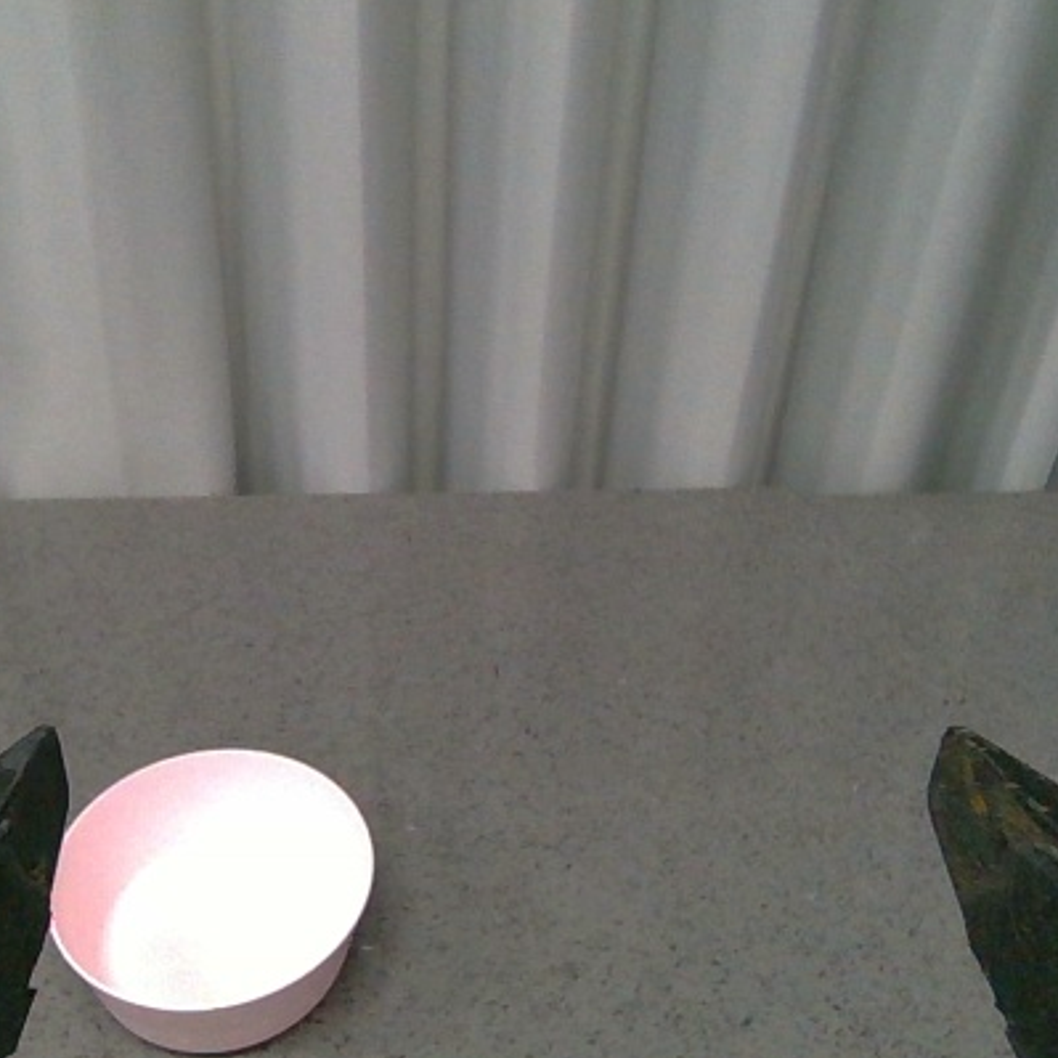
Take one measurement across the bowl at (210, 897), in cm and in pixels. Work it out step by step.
Real size ≈ 12.2 cm
Edges: (149, 1043), (263, 752)
Apparent size = √((263 - 149)² + (1043 - 752)²) = 313 px
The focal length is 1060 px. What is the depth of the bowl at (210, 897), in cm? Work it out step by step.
Depth = focal length × real size / apparent size = 1060 × 12.2 / 313 = 41.3 cm
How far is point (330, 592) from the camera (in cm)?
63.1
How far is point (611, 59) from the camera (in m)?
0.631
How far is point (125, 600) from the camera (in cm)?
62.1
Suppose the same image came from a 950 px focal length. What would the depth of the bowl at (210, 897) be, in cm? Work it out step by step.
Depth = focal length × real size / apparent size = 950 × 12.2 / 313 = 37.0 cm
